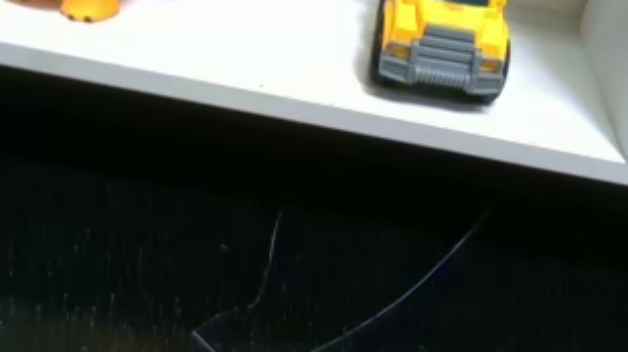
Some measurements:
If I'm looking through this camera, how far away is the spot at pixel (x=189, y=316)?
31.3 cm
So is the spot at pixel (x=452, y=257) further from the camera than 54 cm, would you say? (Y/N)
N
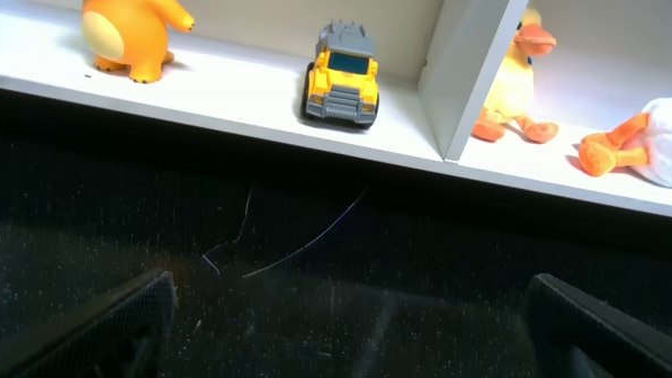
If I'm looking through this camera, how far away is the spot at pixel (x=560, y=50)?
38.4 cm
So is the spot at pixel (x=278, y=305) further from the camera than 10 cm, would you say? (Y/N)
Y
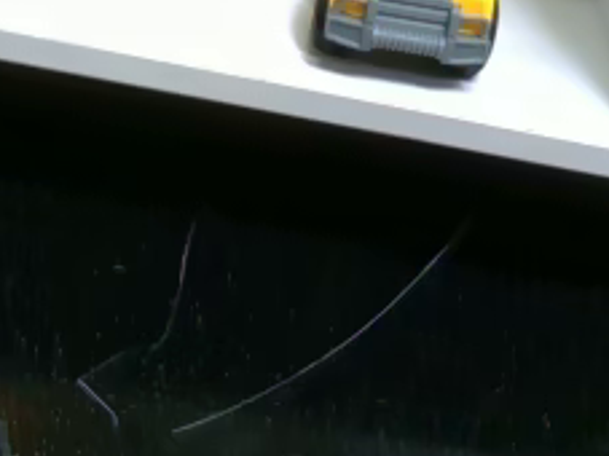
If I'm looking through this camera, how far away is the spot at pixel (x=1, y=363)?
30.5 cm
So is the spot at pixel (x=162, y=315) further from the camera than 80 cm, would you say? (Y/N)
N
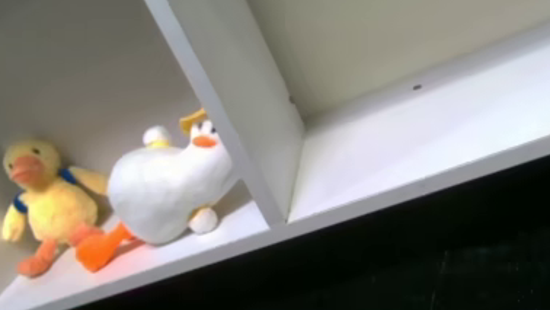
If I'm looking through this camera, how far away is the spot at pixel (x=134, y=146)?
49.8 cm
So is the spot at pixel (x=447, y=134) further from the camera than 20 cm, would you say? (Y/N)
Y
